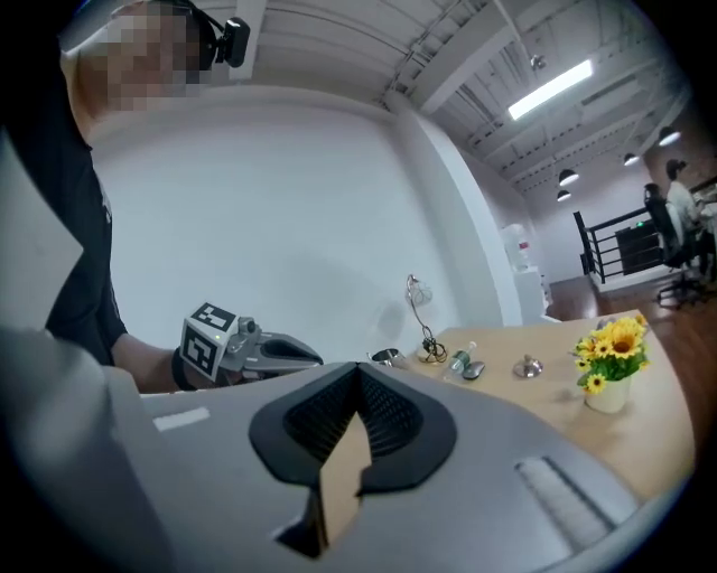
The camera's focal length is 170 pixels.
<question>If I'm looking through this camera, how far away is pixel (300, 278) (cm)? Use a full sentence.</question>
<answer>From the viewpoint of this photo, pixel (300, 278) is 68 cm away.</answer>
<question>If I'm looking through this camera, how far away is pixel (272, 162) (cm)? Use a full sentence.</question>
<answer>From the viewpoint of this photo, pixel (272, 162) is 71 cm away.</answer>
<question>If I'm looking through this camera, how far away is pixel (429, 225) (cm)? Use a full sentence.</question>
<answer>From the viewpoint of this photo, pixel (429, 225) is 113 cm away.</answer>
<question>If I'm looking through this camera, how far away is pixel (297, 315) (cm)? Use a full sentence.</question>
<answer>From the viewpoint of this photo, pixel (297, 315) is 64 cm away.</answer>
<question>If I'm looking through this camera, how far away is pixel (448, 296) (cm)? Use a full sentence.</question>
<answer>From the viewpoint of this photo, pixel (448, 296) is 107 cm away.</answer>
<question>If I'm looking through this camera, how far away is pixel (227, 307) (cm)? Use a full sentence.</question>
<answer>From the viewpoint of this photo, pixel (227, 307) is 53 cm away.</answer>
